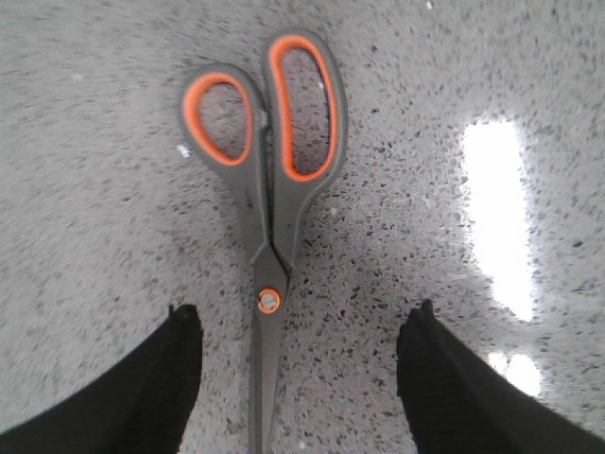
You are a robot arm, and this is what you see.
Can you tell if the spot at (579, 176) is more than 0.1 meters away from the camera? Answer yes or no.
Yes
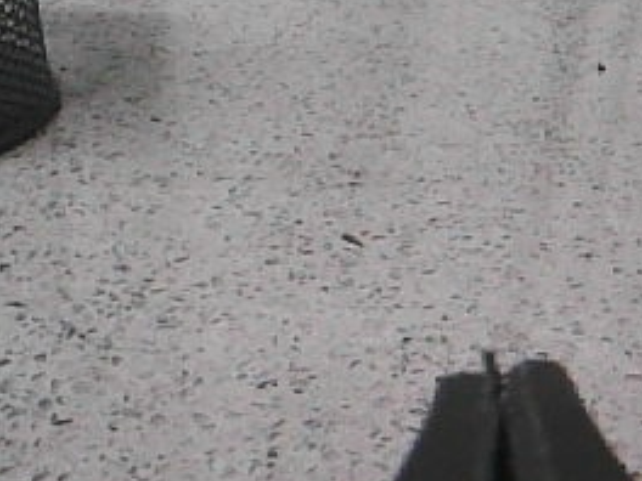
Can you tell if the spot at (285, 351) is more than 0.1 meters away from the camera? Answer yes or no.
Yes
